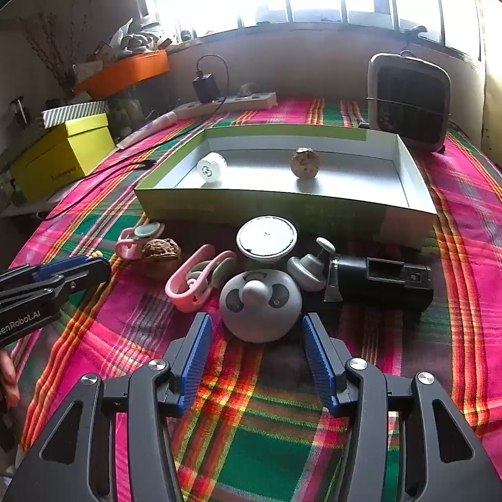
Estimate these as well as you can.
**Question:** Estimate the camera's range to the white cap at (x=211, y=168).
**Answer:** about 221 millimeters

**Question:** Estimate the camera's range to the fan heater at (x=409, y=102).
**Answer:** about 204 millimeters

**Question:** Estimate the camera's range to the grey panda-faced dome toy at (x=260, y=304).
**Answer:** about 118 millimeters

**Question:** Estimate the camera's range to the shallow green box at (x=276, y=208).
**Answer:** about 160 millimeters

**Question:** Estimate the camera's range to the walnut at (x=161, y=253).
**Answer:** about 147 millimeters

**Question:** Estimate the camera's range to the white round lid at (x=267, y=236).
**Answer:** about 132 millimeters

